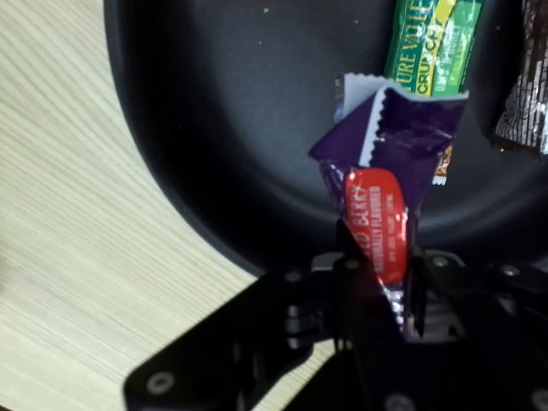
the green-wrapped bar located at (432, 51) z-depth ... 20.4 cm
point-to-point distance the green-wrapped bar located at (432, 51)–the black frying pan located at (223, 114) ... 11.9 cm
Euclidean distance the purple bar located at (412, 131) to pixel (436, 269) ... 4.4 cm
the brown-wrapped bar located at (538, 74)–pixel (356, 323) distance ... 17.9 cm
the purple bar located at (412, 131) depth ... 13.3 cm
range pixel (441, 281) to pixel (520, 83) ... 14.9 cm
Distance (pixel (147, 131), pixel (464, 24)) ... 16.1 cm
